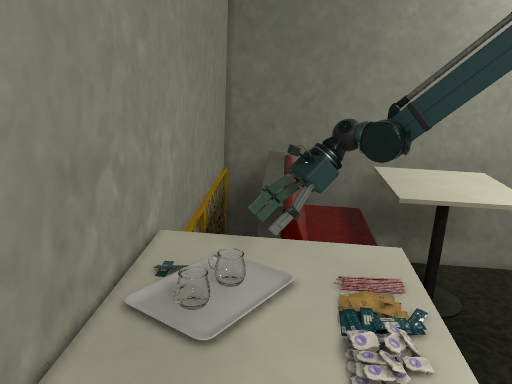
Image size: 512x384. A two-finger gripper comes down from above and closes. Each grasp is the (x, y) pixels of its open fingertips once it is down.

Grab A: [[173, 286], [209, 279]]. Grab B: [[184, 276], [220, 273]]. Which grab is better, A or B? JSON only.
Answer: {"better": "A", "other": "slips"}

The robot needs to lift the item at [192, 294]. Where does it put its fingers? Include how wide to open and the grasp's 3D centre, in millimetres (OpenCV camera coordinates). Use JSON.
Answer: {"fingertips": [[173, 285], [212, 284]], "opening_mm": 90, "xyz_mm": [-146, 217, 1042]}

